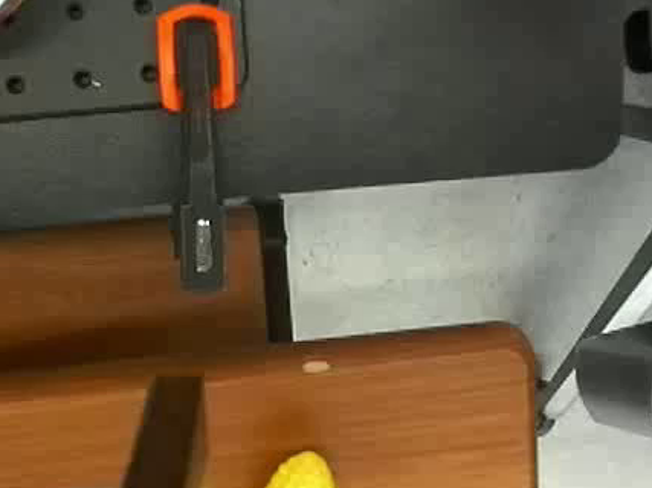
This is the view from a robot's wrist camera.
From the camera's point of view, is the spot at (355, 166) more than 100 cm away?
Nope.
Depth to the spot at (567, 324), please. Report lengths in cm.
131.4 cm.
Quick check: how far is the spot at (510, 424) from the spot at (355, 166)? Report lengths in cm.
13.1 cm.
